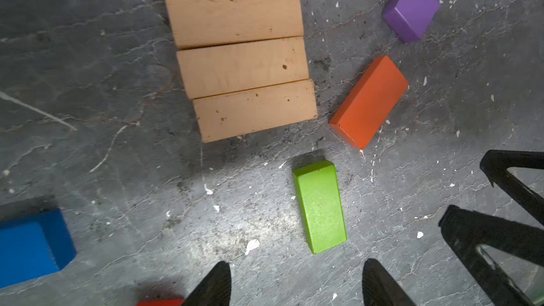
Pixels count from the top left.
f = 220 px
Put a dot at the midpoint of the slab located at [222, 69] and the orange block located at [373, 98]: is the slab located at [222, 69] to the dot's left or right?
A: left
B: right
A
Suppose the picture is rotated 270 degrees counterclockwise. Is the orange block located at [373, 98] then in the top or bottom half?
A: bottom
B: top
A
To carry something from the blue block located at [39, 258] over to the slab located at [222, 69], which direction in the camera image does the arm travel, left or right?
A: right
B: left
A
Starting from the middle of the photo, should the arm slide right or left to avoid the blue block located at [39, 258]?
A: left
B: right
B
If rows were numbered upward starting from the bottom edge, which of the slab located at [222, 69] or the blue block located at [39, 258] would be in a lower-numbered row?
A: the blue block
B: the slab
A
